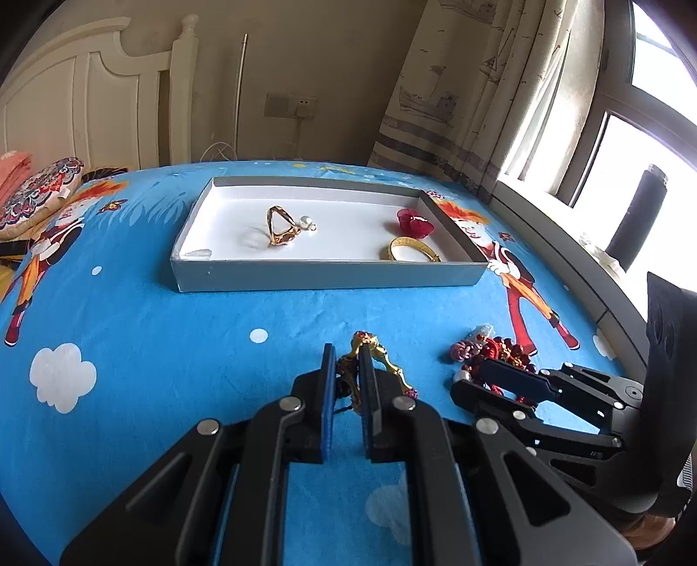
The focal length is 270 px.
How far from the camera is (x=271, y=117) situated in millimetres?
764

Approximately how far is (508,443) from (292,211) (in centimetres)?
30.2

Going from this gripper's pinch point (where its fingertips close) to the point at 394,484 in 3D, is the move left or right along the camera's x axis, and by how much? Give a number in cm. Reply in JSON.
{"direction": "right", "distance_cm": 2.7}

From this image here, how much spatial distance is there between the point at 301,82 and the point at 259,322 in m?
0.885

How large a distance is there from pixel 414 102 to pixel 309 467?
0.775 meters

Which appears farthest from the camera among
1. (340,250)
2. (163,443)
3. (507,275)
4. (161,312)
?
(507,275)

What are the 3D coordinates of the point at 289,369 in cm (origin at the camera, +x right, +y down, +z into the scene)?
(-3.7, 5.3, 16.4)

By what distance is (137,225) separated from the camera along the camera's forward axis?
9.32 inches

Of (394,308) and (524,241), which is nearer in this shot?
(394,308)

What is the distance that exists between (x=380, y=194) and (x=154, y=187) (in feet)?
1.073

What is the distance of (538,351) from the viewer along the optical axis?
217 mm

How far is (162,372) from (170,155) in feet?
2.875

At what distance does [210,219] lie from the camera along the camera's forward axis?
0.260m

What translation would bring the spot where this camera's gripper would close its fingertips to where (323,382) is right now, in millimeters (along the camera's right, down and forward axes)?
(-8, -3, -45)

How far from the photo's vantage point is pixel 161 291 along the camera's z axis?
0.183 meters

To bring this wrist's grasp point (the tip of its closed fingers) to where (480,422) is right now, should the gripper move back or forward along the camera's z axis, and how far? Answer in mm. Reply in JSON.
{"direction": "back", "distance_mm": 66}

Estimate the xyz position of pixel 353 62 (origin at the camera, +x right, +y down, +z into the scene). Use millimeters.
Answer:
(19, -770, 682)

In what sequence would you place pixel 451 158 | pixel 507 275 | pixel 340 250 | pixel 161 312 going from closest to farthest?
pixel 161 312, pixel 340 250, pixel 507 275, pixel 451 158

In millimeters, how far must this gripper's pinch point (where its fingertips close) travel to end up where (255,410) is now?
66

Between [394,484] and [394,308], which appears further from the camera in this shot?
[394,308]

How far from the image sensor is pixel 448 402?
16.5 centimetres

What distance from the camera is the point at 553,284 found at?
32.4 cm

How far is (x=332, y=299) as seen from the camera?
21.6 cm

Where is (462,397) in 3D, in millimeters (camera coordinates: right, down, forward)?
(69, 66, 140)

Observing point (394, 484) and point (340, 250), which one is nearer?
point (394, 484)

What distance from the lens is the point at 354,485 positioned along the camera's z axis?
0.117m

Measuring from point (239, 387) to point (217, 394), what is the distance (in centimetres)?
1.5
